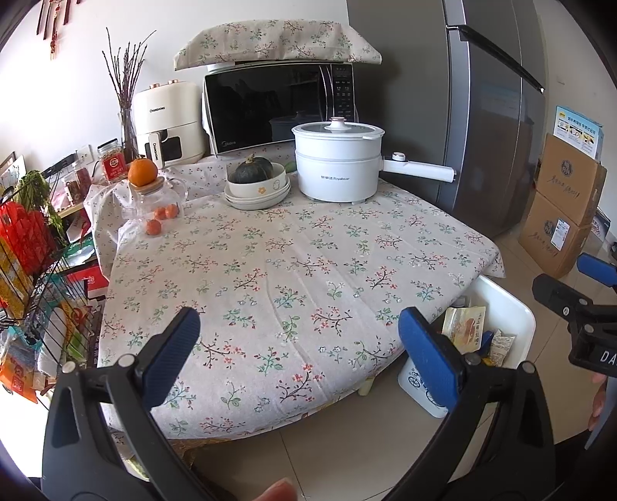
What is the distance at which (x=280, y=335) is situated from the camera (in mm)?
299

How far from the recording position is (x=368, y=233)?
474 mm

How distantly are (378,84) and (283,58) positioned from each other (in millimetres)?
415

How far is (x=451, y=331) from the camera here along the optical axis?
12.94 inches

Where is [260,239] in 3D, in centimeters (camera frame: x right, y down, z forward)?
(-7.8, -0.8, 48.5)

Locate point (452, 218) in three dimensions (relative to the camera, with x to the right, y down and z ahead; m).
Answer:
(0.380, -0.059, 0.497)

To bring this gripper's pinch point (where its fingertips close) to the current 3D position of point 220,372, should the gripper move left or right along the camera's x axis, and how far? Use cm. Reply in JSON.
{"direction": "left", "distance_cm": 9.6}

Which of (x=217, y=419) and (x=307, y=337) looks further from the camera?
(x=307, y=337)

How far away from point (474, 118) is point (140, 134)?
3.286ft

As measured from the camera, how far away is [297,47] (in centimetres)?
49.9

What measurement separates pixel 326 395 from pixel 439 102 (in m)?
0.749

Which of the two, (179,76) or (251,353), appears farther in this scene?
(179,76)

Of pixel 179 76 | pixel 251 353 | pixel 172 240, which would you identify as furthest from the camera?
pixel 179 76

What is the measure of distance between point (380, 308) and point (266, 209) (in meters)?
0.375

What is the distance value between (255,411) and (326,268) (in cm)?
25.4

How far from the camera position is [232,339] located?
0.296m

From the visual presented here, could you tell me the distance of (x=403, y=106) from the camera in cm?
65.6

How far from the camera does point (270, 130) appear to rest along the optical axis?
647 millimetres

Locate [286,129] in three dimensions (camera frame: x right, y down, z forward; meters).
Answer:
(-0.036, -0.344, 0.665)

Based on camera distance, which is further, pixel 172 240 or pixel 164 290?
pixel 172 240

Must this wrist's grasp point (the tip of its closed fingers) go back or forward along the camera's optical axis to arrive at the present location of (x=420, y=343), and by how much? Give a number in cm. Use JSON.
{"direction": "back", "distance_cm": 4.7}

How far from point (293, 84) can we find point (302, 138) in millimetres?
228

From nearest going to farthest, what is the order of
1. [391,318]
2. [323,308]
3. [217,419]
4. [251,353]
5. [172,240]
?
[217,419] < [251,353] < [391,318] < [323,308] < [172,240]

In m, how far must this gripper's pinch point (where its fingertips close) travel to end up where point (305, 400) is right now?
0.190

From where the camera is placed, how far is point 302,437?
0.401 meters

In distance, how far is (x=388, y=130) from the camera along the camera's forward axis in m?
0.777

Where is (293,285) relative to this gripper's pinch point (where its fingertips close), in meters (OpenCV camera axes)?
(-0.008, 0.033, 0.244)
